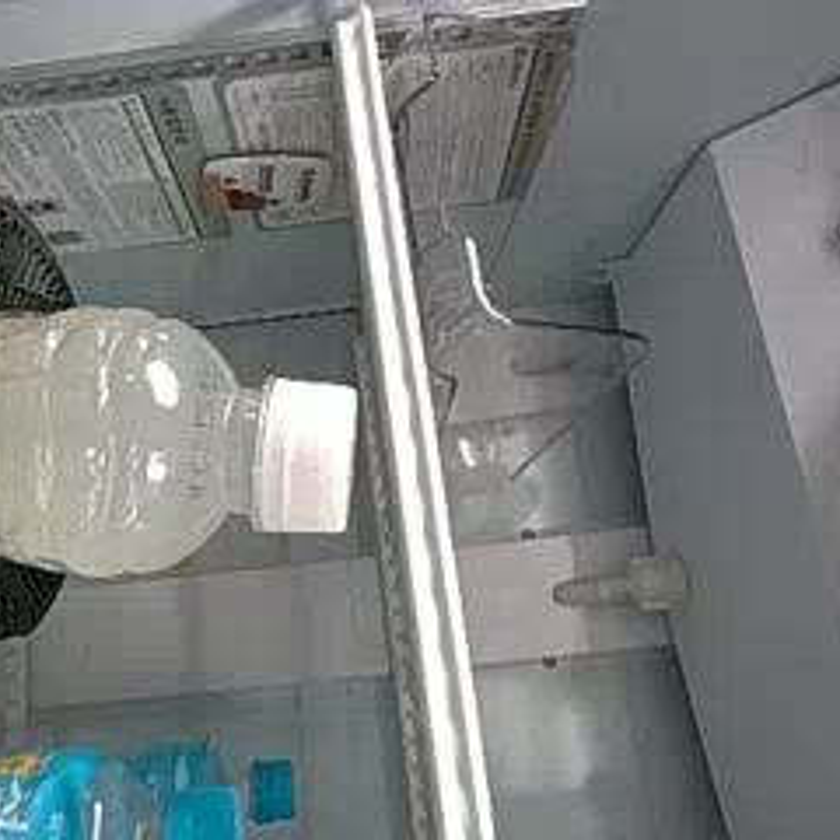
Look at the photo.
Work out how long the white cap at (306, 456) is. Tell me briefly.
Maybe 1.1 inches.

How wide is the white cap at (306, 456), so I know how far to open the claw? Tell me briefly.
0.7 inches or so.

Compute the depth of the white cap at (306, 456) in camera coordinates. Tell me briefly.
The white cap at (306, 456) sits about 5.6 inches away.

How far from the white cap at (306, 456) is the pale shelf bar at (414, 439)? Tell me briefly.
Roughly 3.8 inches.

